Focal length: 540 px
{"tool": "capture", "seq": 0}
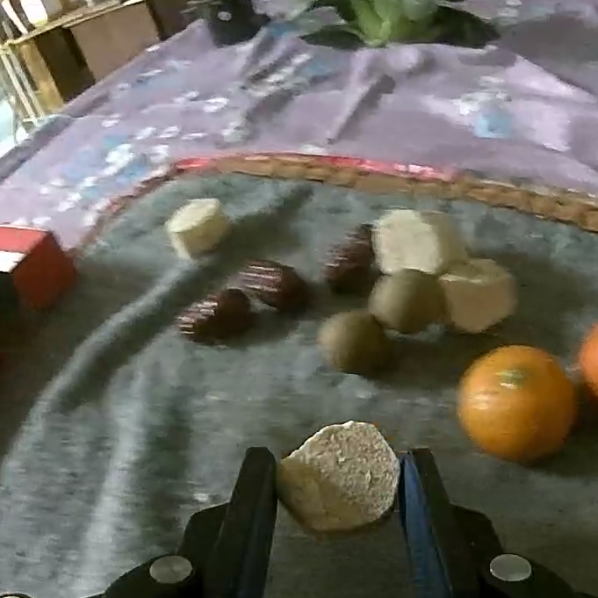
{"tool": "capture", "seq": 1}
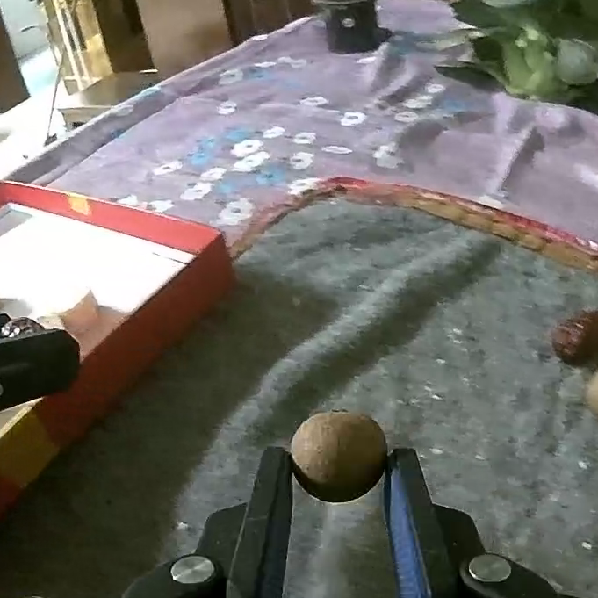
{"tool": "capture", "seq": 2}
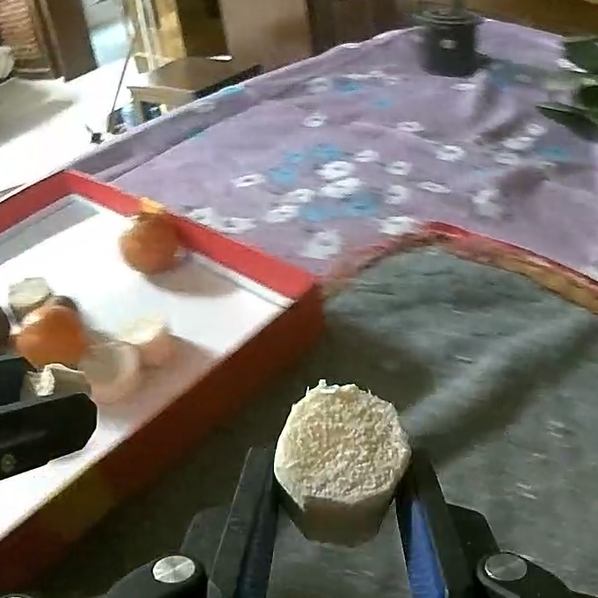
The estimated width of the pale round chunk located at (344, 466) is 2.5 centimeters.
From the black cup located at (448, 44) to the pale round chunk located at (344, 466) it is 50.9 centimeters.
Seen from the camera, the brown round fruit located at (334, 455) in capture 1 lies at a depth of 11.3 centimeters.
